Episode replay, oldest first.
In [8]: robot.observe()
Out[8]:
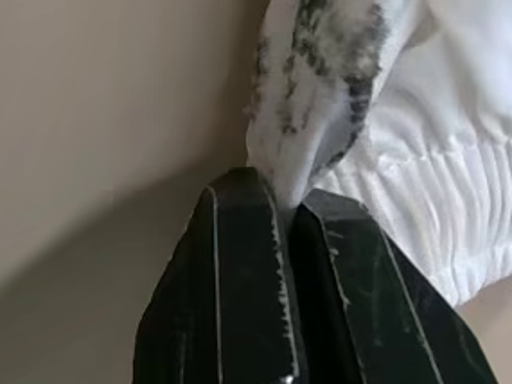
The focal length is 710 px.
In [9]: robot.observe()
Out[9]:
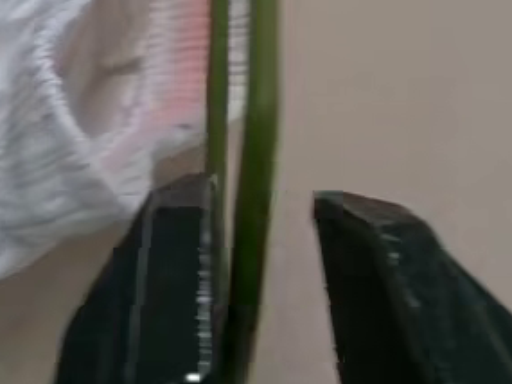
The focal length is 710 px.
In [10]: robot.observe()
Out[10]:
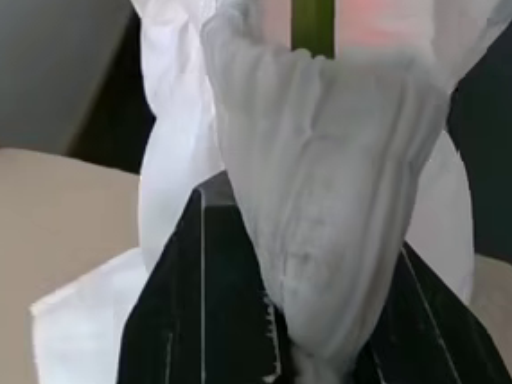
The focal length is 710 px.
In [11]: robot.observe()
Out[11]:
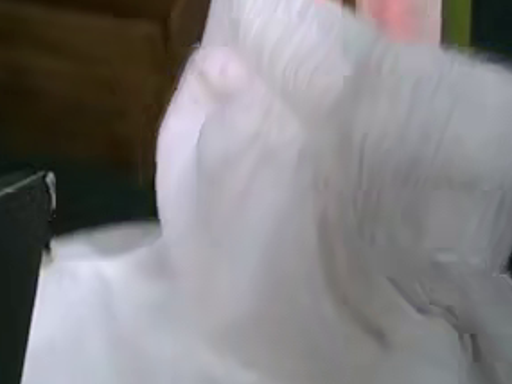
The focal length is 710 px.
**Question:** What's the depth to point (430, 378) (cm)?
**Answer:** 8.3 cm.

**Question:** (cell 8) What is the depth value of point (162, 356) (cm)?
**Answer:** 6.3 cm.

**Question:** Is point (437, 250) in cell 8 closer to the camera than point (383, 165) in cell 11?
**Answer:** No.

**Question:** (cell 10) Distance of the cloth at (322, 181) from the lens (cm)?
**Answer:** 6.2 cm.

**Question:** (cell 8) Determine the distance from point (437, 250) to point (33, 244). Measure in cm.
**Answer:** 6.3 cm.

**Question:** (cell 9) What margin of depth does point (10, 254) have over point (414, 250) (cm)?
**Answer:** 4.4 cm.

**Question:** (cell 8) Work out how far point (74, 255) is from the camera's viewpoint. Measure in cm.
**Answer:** 9.2 cm.

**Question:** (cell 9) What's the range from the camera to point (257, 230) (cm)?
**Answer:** 9.7 cm.

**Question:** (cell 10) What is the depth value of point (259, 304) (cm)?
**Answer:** 6.3 cm.

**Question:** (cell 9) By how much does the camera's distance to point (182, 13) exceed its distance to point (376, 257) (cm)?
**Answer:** 4.9 cm.

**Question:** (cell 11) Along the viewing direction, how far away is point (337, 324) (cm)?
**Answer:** 9.0 cm.

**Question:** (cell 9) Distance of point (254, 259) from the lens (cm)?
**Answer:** 9.6 cm.

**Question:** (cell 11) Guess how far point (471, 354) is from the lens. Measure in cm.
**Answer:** 8.4 cm.

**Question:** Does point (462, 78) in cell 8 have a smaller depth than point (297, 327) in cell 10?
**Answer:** No.

